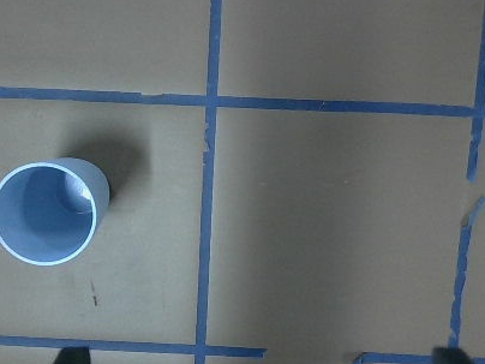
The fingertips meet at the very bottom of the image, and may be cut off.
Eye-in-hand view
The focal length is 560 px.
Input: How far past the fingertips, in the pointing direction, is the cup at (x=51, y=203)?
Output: Approx. 0.357 metres.
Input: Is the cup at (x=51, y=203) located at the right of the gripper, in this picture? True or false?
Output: false
